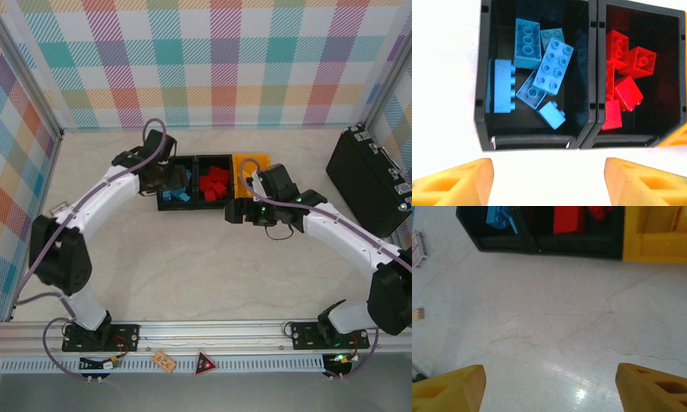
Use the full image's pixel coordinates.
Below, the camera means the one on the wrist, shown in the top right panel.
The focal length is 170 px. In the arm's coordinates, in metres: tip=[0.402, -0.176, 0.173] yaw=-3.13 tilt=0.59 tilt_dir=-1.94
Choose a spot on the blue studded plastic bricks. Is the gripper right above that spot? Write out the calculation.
Blue studded plastic bricks: at (541, 77)
Going straight down, the gripper lands at: (525, 141)
Error right in the image ≈ 0.017 m
Error up in the image ≈ 0.075 m
Image right, in the arm's axes = (cos(yaw), sin(yaw)) = (cos(-3.13), sin(-3.13)) = (-1.000, -0.012)
Image up, in the arm's axes = (-sin(yaw), cos(yaw)) = (0.012, -1.000)
Move = error right × image right + error up × image up = 0.017 × (-1.000, -0.012) + 0.075 × (0.012, -1.000) = (-0.016, -0.075) m
Goal = tip + move = (0.402, -0.176) + (-0.016, -0.075) = (0.386, -0.251) m
Distance to move = √((-0.016)² + (-0.075)²) = 0.077 m
Lined up (within 0.02 m)? 0.077 ≥ 0.02, so no
